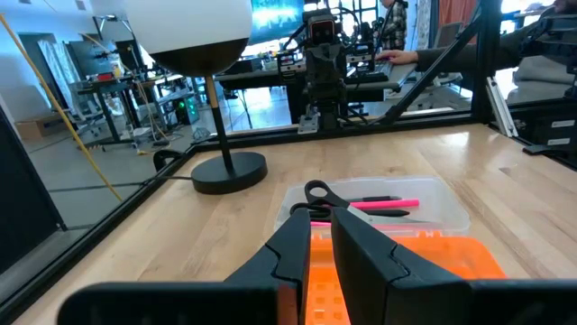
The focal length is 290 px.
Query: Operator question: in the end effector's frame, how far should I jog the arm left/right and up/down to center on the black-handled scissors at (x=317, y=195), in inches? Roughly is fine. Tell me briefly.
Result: Go 1 inch right and 5 inches down.
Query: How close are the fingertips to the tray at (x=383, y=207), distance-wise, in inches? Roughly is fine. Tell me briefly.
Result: I'd put it at 13 inches.
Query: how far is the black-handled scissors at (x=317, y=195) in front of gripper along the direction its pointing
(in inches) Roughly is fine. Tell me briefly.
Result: 12 inches from the fingertips.
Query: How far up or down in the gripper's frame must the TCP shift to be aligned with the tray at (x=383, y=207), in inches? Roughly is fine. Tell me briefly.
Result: It's 6 inches down.
